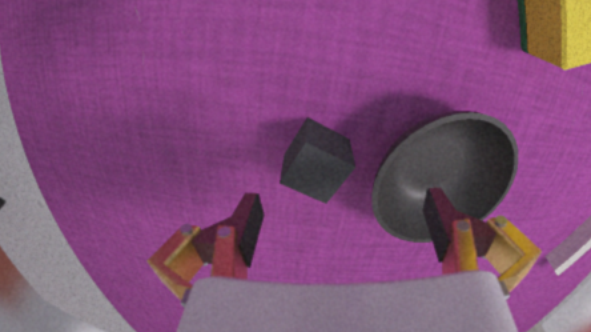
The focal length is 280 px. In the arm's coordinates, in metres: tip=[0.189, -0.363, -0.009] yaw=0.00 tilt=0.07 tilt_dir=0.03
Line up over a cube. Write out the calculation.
Cube: pixel (317, 162)
Spot straight below the gripper: (338, 167)
Offset right in the image: about -0.010 m
Offset up in the image: about 0.004 m
Image right, in the arm's axes = (cos(yaw), sin(yaw)) = (cos(0.00), sin(0.00)) = (1.000, 0.000)
Image up, in the arm's axes = (-sin(yaw), cos(yaw)) = (0.000, 1.000)
Move = offset right * image right + offset up * image up = -0.010 * (1.000, 0.000) + 0.004 * (0.000, 1.000) = (-0.010, 0.004) m
New position = tip + move = (0.189, -0.363) + (-0.010, 0.004) = (0.179, -0.359) m
Length of the move = sqrt((-0.010)^2 + 0.004^2) = 0.011 m
Lined up already (within 0.02 m)? 0.011 < 0.02, so yes
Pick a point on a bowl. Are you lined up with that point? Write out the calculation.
Bowl: pixel (447, 163)
Spot straight below the gripper: (338, 167)
Offset right in the image: about 0.069 m
Offset up in the image: about -0.020 m
Image right, in the arm's axes = (cos(yaw), sin(yaw)) = (cos(0.00), sin(0.00)) = (1.000, 0.000)
Image up, in the arm's axes = (-sin(yaw), cos(yaw)) = (0.000, 1.000)
Move = offset right * image right + offset up * image up = 0.069 * (1.000, 0.000) + (-0.020) * (0.000, 1.000) = (0.069, -0.020) m
New position = tip + move = (0.189, -0.363) + (0.069, -0.020) = (0.258, -0.383) m
Length of the move = sqrt(0.069^2 + (-0.020)^2) = 0.072 m
Lined up (within 0.02 m)? 0.072 >= 0.02, so no
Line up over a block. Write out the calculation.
Block: pixel (575, 244)
Spot straight below the gripper: (338, 167)
Offset right in the image: about 0.274 m
Offset up in the image: about -0.155 m
Image right, in the arm's axes = (cos(yaw), sin(yaw)) = (cos(0.00), sin(0.00)) = (1.000, 0.000)
Image up, in the arm's axes = (-sin(yaw), cos(yaw)) = (0.000, 1.000)
Move = offset right * image right + offset up * image up = 0.274 * (1.000, 0.000) + (-0.155) * (0.000, 1.000) = (0.274, -0.155) m
New position = tip + move = (0.189, -0.363) + (0.274, -0.155) = (0.463, -0.518) m
Length of the move = sqrt(0.274^2 + (-0.155)^2) = 0.315 m
Lined up already (within 0.02 m)? 0.315 >= 0.02, so no
